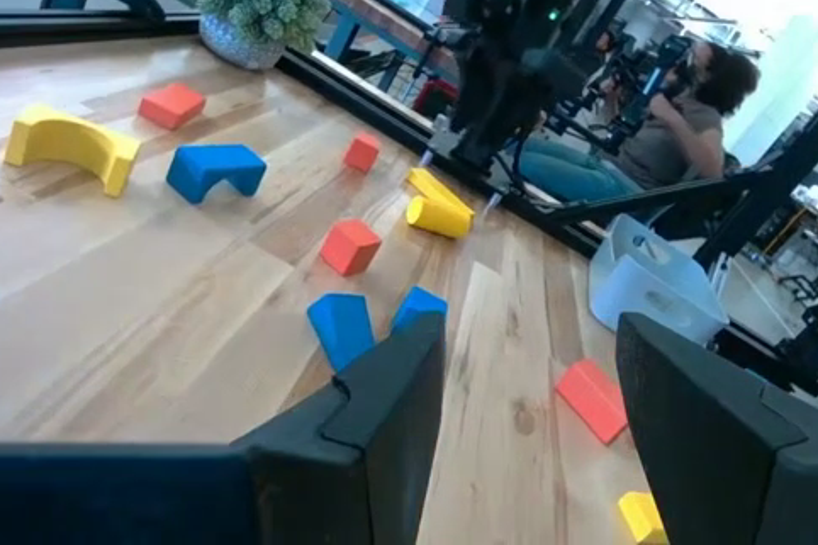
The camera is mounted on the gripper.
Question: With left and right reversed by mistake, which of the yellow arch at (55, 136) or the blue block at (206, 163) would be picked as 'the one on the right'?
Answer: The yellow arch.

Question: If a waterline drawn on the image rose steadily from its bottom edge, which of the red-orange cube at (353, 241) or the yellow arch would it reach first?
Answer: The red-orange cube.

Question: Sweeping a ruler's edge bottom-to-top across the picture, which object does it meet first, the red-orange cube at (353, 241) or the yellow arch?
Answer: The red-orange cube.

Question: If the image were mistakenly rotated 180 degrees, which side of centre would the yellow arch land on, right or left?
Answer: Right.

Question: Seen from the wrist camera, should the robot steer its gripper left or right to retreat from the blue block at (206, 163)?
Answer: Right.

Question: Suppose the red-orange cube at (353, 241) were carried across to the other side of the gripper. Would the gripper then be to the left of it, as the camera sees it?
Answer: Yes.

